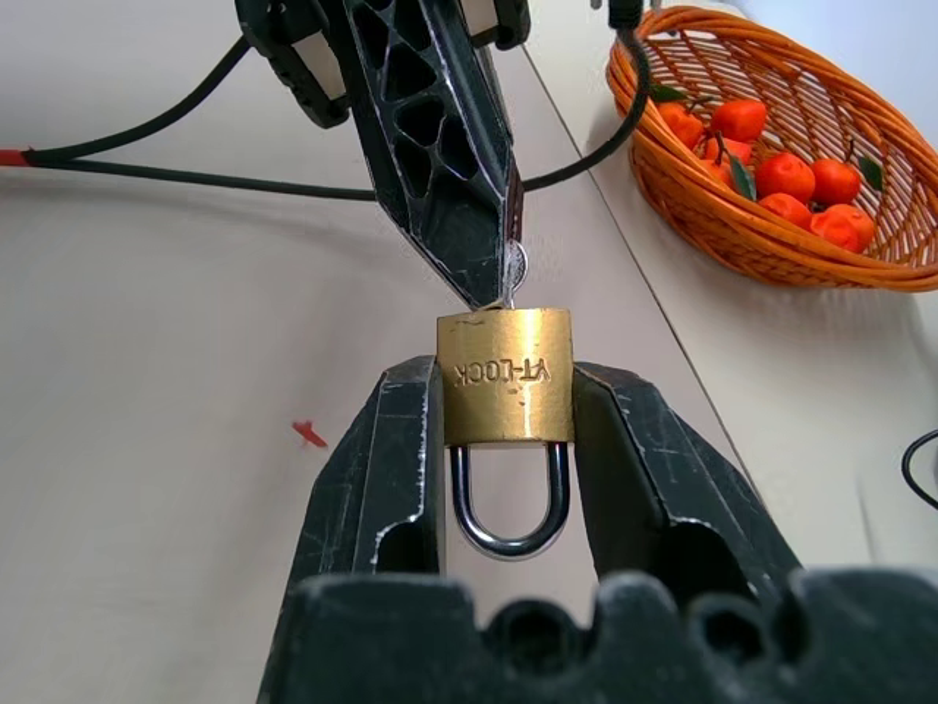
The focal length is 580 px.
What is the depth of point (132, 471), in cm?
20.2
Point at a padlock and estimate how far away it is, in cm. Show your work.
Pixel: (506, 360)
Endpoints: (503, 309), (510, 557)
Apparent span = sqrt((510 - 503)**2 + (557 - 309)**2) = 248 px
Real span ~ 4.4 cm
Depth = focal length * real span / apparent span = 580 * 4.4 / 248 = 10.3 cm
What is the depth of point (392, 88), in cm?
11.1
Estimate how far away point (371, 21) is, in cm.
11.2
